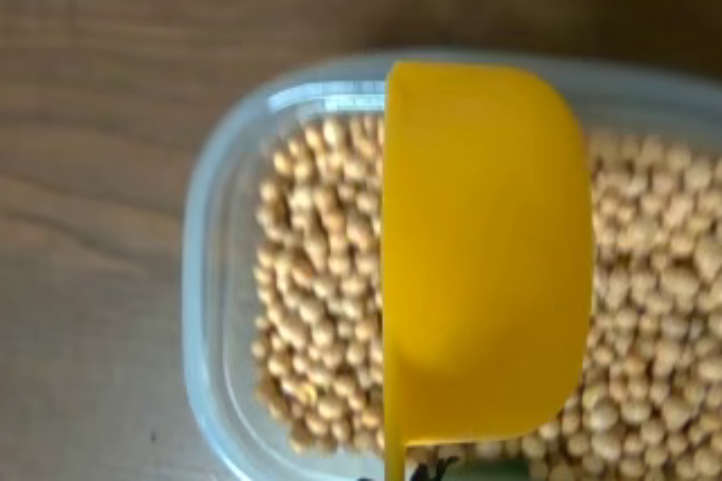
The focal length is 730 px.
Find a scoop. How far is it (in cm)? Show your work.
Location: (486, 246)
Endpoints: (383, 295), (590, 295)
Size in the image = 590 - 383 = 207 px
True size ≈ 2.9 cm
Depth = focal length × true size / size in the image = 730 × 2.9 / 207 = 10.2 cm
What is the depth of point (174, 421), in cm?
28.1
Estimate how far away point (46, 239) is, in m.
0.28
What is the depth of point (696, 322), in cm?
18.4
